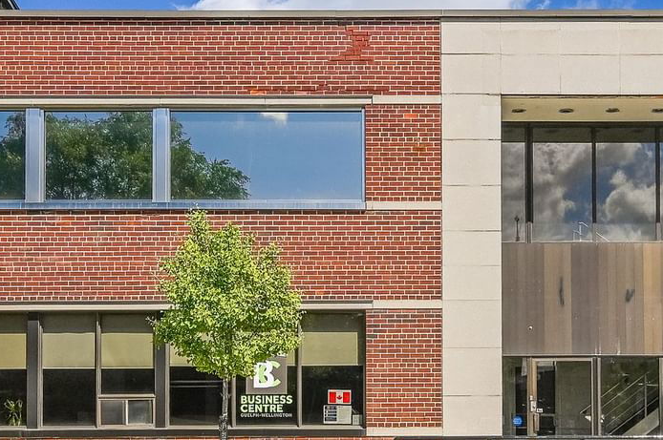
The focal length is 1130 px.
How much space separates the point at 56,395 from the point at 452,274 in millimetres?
6031

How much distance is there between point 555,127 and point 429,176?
2796 millimetres

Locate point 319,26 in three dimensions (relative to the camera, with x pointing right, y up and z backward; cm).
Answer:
(-18, 290, -1687)

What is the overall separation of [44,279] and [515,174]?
24.5 ft

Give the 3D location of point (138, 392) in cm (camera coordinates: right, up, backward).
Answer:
(-282, -252, -1654)

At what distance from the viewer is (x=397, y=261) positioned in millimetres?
16638

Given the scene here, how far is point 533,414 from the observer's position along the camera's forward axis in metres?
17.5

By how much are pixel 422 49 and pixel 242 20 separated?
8.95 feet

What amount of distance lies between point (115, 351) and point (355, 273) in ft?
12.1

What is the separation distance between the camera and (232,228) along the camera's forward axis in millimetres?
13233

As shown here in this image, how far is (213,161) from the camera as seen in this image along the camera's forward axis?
16.8 meters

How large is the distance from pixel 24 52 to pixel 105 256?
3244mm

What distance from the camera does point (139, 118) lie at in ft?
55.2

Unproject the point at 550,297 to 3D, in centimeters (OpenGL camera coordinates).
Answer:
(343, -121, -1767)

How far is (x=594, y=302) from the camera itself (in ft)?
57.9

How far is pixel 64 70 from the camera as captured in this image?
16.7m

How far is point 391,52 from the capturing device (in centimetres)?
1691

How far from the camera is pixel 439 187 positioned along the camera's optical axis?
16.8 meters
